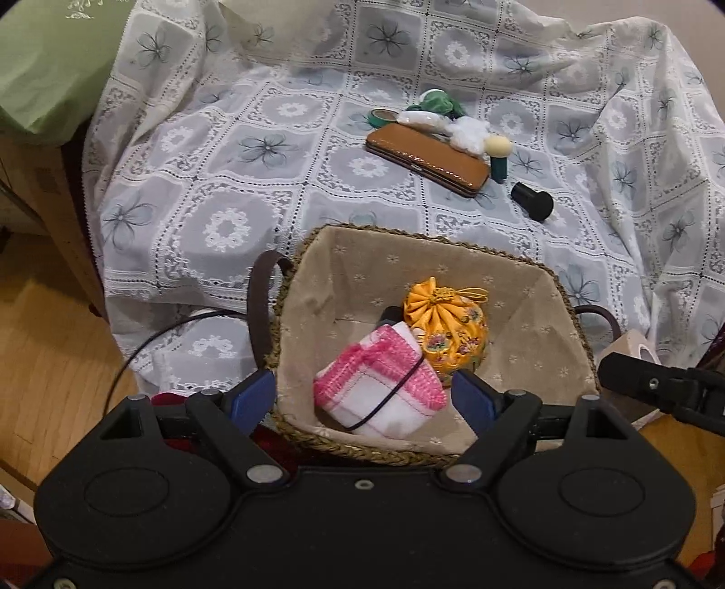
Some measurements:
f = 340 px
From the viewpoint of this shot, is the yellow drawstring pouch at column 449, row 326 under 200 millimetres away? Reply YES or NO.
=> NO.
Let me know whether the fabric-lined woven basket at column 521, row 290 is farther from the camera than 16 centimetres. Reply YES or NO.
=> YES.
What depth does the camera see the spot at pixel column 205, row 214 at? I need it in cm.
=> 28.3
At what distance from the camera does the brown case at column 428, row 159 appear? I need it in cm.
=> 36.7
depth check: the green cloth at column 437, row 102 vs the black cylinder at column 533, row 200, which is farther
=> green cloth
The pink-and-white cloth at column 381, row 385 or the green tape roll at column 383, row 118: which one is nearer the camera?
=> pink-and-white cloth
